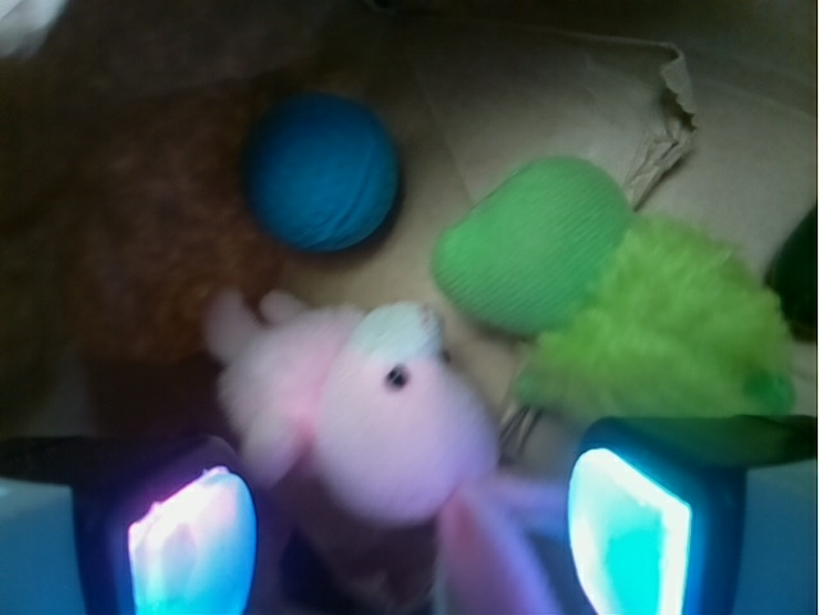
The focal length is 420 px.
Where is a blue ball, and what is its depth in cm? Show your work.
Pixel: (321, 171)
Endpoints: (321, 94), (321, 251)
Apparent size = 251 - 94 = 157 px
Physical size ~ 3.9 cm
Distance from the camera = focal length * physical size / apparent size = 420 * 3.9 / 157 = 10.4 cm
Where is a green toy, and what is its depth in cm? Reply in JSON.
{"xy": [532, 244], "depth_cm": 7.2}
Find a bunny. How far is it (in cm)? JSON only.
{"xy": [371, 436], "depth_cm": 7.6}
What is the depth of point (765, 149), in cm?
8.9
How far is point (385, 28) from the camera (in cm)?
12.6
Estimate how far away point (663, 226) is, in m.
0.071
